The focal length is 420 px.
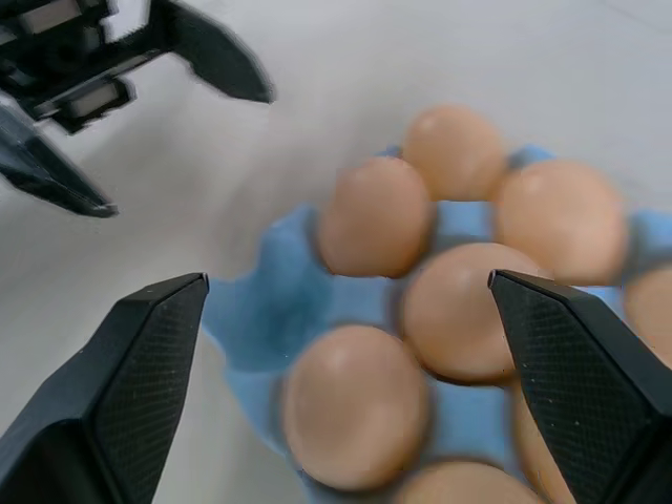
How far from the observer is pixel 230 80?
0.602 feet

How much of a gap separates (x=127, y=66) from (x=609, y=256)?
205 mm

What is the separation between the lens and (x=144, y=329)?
0.221 ft

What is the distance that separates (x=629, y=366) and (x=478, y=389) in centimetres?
5.5

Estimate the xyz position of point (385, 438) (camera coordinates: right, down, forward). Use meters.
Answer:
(0.013, 0.045, 0.100)

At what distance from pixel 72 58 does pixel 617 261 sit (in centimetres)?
21.0

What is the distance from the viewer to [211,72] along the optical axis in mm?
188

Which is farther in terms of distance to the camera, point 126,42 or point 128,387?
point 126,42

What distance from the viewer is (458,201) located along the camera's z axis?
152 mm

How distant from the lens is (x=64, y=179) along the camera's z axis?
0.132m

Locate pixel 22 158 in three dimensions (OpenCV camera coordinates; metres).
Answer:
(-0.099, -0.030, 0.132)

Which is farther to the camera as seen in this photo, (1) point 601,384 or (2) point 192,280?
(2) point 192,280

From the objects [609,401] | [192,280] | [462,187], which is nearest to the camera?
[609,401]

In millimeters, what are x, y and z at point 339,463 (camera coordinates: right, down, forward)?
(2, 52, 101)

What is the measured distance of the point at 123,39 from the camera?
182mm

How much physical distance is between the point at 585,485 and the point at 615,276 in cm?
8.2

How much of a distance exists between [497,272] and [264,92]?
0.122 meters

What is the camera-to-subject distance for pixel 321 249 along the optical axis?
152 mm

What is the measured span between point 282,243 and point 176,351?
73mm

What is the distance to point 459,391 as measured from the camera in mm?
111

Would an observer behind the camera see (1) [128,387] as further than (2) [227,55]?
No

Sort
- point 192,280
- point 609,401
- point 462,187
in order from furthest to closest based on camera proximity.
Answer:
point 462,187, point 192,280, point 609,401

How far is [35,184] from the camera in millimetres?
138
